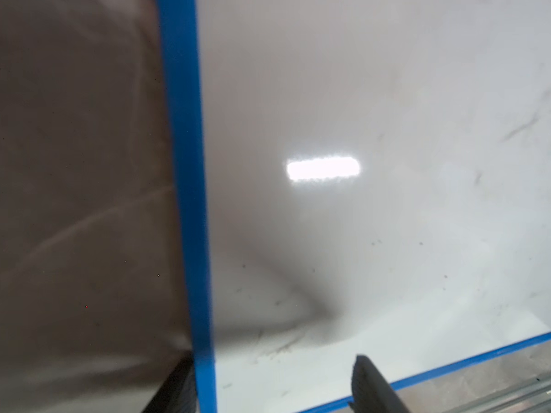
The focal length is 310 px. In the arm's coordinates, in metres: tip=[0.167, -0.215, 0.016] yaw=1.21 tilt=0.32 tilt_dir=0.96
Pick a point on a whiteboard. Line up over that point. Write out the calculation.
Whiteboard: pixel (445, 103)
Going straight down, the gripper lands at: (271, 356)
Error right in the image ~ 0.039 m
Error up in the image ~ 0.076 m
Image right, in the arm's axes = (cos(yaw), sin(yaw)) = (cos(1.21), sin(1.21)) = (0.353, 0.936)
Image up, in the arm's axes = (-sin(yaw), cos(yaw)) = (-0.936, 0.353)
Move = error right * image right + error up * image up = 0.039 * (0.353, 0.936) + 0.076 * (-0.936, 0.353) = (-0.057, 0.063) m
Target = tip + move = (0.167, -0.215) + (-0.057, 0.063) = (0.110, -0.152) m
Distance to move = sqrt((-0.057)**2 + 0.063**2) = 0.085 m
Lined up to begin with (within 0.02 m)? 0.085 >= 0.02, so no
